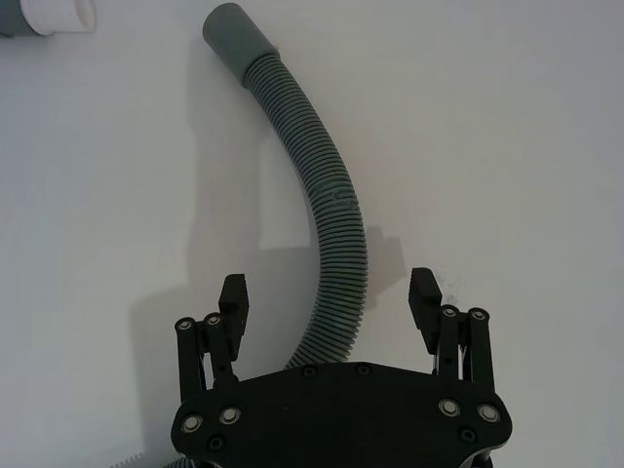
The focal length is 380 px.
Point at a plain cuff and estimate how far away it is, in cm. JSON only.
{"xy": [232, 33], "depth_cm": 19.3}
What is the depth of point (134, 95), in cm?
20.3
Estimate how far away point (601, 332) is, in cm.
19.1
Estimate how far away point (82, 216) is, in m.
0.193
